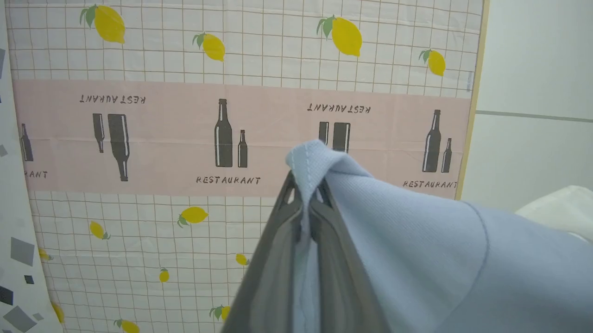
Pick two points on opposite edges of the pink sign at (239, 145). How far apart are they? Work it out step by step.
Real size ≈ 27.5 cm
Endpoints: (238, 195), (242, 86)
Apparent size = √((242 − 238)² + (195 − 86)²) = 109 px
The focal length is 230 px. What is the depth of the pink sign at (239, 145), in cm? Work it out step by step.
Depth = focal length × real size ÷ apparent size = 230 × 27.5 ÷ 109 = 58.0 cm
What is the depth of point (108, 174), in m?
0.566
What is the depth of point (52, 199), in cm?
57.1
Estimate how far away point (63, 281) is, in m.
0.619
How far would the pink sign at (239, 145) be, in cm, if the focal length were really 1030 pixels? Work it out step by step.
Depth = focal length × real size ÷ apparent size = 1030 × 27.5 ÷ 109 = 259.9 cm
